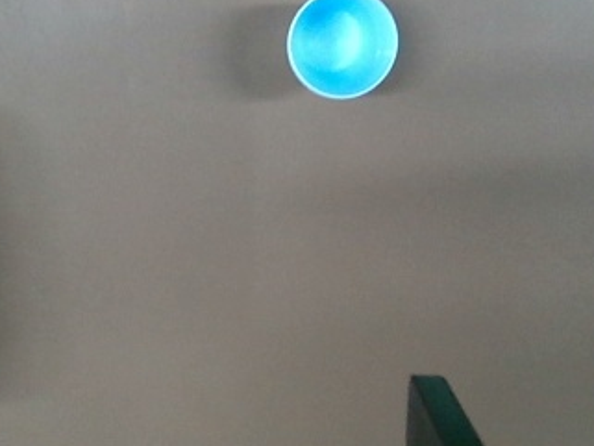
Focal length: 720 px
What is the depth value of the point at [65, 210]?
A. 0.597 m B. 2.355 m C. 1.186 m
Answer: A
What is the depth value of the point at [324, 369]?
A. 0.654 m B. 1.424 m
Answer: A
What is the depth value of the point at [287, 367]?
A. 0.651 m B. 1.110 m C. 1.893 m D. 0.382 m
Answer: A
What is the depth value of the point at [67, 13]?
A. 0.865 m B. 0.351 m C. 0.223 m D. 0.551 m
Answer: D
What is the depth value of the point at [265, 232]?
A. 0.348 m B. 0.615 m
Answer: B
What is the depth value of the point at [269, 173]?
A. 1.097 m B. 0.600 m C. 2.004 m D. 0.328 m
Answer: B
